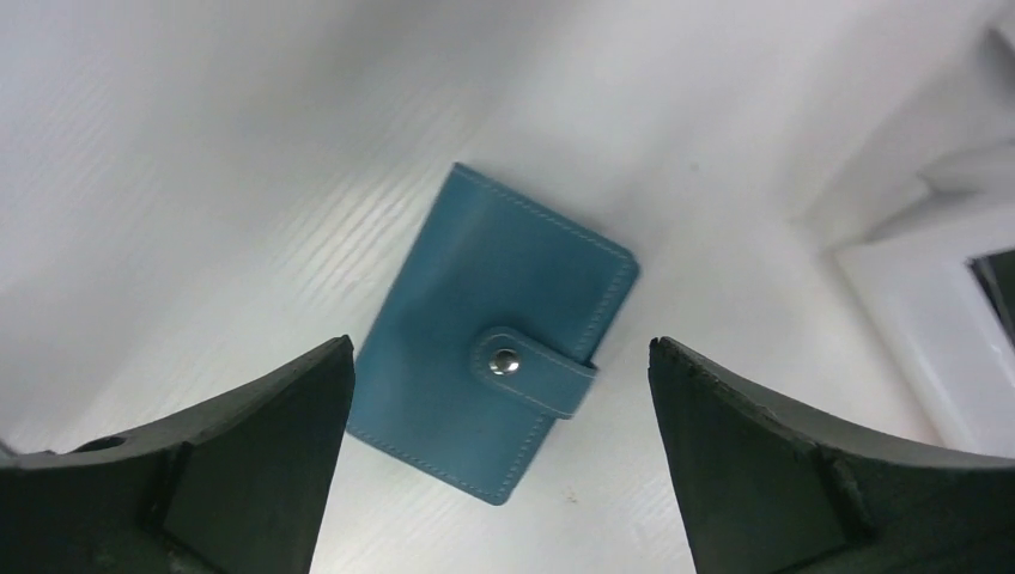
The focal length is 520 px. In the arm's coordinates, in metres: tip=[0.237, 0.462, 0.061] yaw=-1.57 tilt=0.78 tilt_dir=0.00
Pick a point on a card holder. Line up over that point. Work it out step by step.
Card holder: pixel (491, 401)
Where the gripper would land: (500, 329)
Gap right in the image ≈ -0.004 m
Gap up in the image ≈ -0.027 m
Image right, in the arm's axes = (cos(yaw), sin(yaw)) = (cos(-1.57), sin(-1.57)) = (0.001, -1.000)
Image up, in the arm's axes = (-sin(yaw), cos(yaw)) = (1.000, 0.001)
Move = gap right × image right + gap up × image up = -0.004 × (0.001, -1.000) + (-0.027) × (1.000, 0.001) = (-0.027, 0.004) m
New position = tip + move = (0.237, 0.462) + (-0.027, 0.004) = (0.210, 0.466) m
Length of the move = √((-0.027)² + 0.004²) = 0.027 m
Lined up before the move (within 0.02 m)? 0.027 ≥ 0.02, so no
